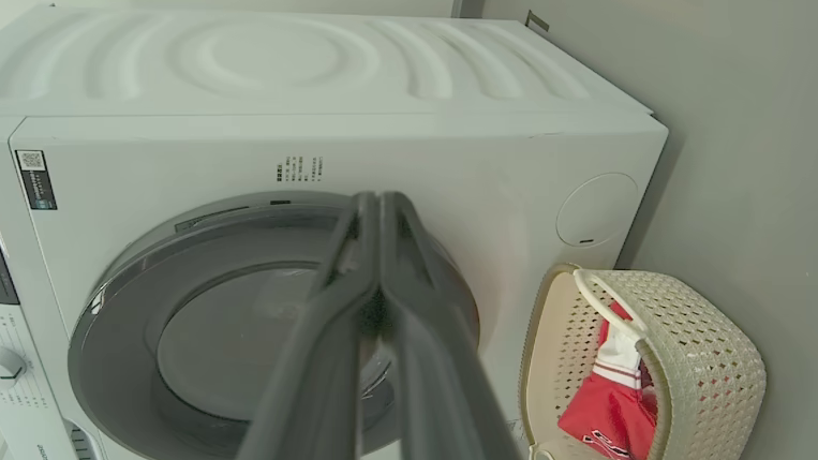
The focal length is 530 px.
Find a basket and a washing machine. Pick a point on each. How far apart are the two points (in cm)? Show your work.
Basket: pixel (700, 357), depth ~ 44.3 cm
Washing machine: pixel (129, 159), depth ~ 50.2 cm
Offset in the image plane ~ 54.0 cm
Depth offset = 50.2 - 44.3 = 5.9 cm
Total distance = sqrt(offset in the image plane**2 + depth offset**2) = sqrt(54.0**2 + 5.9**2) = 54.3 cm
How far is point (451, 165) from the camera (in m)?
0.518
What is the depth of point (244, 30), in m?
0.727
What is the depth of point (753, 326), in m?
0.464
